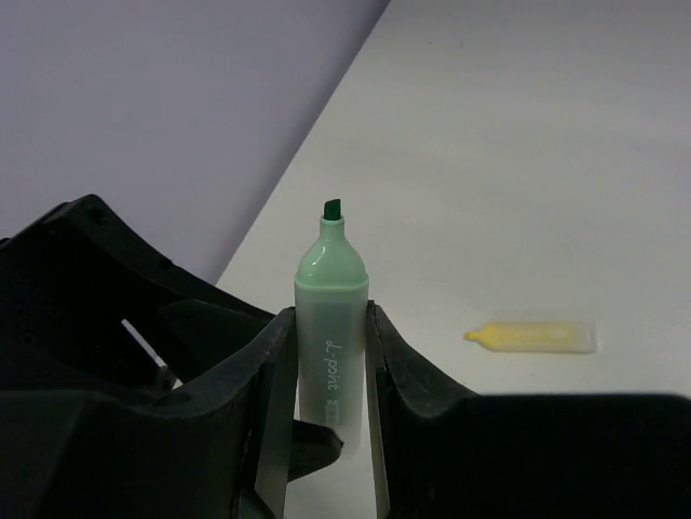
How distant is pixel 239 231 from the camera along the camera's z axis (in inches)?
25.59

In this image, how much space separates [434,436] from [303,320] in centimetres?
9.6

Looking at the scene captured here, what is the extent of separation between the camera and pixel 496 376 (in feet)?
1.150

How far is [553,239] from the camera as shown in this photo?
1.207ft

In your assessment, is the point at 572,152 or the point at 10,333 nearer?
the point at 10,333

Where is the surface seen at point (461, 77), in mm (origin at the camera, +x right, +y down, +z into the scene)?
(136, -220, 505)

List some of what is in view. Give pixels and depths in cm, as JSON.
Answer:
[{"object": "uncapped green highlighter", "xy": [330, 265], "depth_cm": 13.1}]

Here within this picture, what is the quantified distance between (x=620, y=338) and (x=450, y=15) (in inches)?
18.23

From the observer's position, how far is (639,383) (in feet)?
0.965

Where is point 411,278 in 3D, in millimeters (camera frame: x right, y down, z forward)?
(65, 16, 434)

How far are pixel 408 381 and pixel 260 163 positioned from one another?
1.942 ft

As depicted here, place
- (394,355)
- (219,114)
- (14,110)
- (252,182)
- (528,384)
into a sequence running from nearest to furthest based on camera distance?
1. (394,355)
2. (528,384)
3. (14,110)
4. (219,114)
5. (252,182)

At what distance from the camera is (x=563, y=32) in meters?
0.447

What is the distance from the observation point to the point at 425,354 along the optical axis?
1.291ft

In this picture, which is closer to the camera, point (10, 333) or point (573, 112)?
point (10, 333)

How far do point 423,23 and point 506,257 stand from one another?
0.386 m

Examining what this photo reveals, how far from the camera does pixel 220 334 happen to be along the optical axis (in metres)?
0.175

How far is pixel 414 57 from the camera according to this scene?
56.8 centimetres
